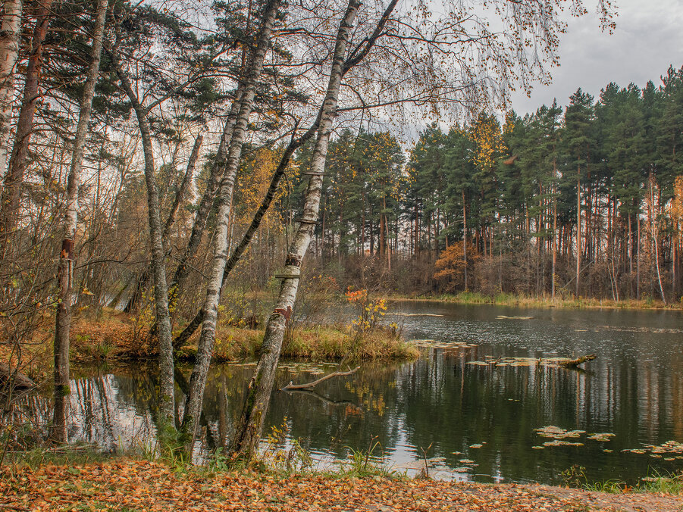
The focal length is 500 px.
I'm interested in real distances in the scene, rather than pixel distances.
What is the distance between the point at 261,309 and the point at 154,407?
318 inches

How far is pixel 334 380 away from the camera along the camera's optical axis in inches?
480

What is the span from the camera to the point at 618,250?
40.2m

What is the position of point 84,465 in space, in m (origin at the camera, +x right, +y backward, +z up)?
(-2.34, -4.70, -1.92)

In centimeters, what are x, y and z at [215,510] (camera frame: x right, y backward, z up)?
(-91, -369, -186)

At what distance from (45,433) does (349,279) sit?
3077cm

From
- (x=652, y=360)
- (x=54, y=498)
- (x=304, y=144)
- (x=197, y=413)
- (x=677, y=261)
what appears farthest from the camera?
(x=677, y=261)

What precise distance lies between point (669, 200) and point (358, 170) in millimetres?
38119

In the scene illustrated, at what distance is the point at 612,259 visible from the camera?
38895mm

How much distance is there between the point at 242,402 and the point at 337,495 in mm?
5527

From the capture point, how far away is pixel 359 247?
162 feet

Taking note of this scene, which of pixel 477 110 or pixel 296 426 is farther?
pixel 296 426

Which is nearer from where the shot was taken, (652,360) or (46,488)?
(46,488)

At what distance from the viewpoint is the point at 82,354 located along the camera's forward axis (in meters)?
12.6

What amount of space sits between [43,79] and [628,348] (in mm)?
18077

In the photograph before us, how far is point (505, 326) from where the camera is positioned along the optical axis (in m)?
23.7

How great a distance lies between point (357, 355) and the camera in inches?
585

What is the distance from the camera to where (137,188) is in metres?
14.3

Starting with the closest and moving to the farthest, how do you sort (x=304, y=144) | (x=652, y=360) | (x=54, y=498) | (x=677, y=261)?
(x=54, y=498) < (x=304, y=144) < (x=652, y=360) < (x=677, y=261)

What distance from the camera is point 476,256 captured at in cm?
4503

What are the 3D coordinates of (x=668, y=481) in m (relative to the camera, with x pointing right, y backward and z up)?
(3.94, -5.81, -2.72)

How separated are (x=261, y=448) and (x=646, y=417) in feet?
23.1

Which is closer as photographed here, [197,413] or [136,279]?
[197,413]
